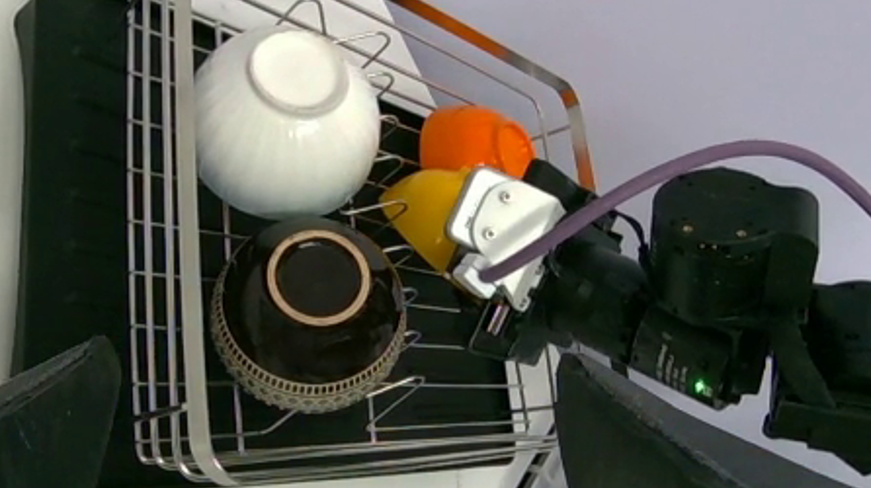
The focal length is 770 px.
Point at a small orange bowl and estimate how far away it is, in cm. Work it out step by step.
Pixel: (459, 137)
Edge pixels: (420, 135), (531, 144)
Span in the image = √((531 − 420)² + (144 − 135)²) = 111 px
Real span ≈ 9.5 cm
Depth = focal length × real span / span in the image = 770 × 9.5 / 111 = 65.9 cm
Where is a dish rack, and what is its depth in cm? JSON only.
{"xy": [235, 440], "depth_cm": 44.2}
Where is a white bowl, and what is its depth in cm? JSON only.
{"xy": [286, 108], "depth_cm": 40.2}
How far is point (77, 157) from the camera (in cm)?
42.2
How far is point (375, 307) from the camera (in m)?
0.398
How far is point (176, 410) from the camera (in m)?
0.334
